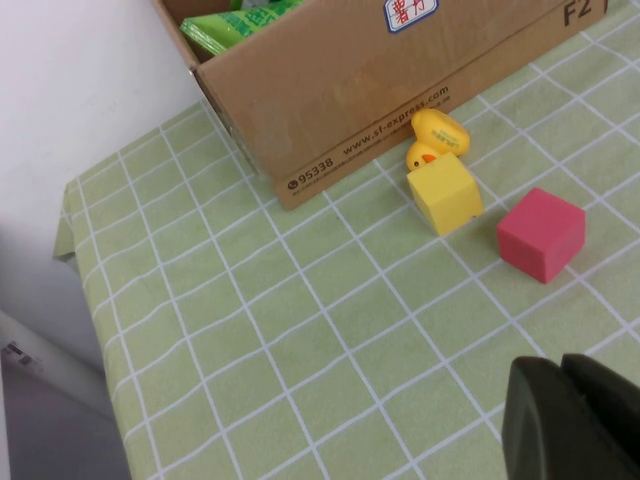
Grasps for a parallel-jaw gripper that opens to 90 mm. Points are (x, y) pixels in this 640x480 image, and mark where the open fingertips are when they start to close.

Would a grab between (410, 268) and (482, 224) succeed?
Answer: No

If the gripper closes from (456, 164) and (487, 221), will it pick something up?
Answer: Yes

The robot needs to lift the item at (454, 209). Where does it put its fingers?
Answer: [[410, 221], [483, 184]]

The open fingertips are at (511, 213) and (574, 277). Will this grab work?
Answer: Yes

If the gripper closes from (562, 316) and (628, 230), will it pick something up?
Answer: No

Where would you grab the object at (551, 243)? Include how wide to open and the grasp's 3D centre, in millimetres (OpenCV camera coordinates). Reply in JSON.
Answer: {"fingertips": [[491, 213], [611, 264]], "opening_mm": 85, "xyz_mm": [154, -7, 403]}

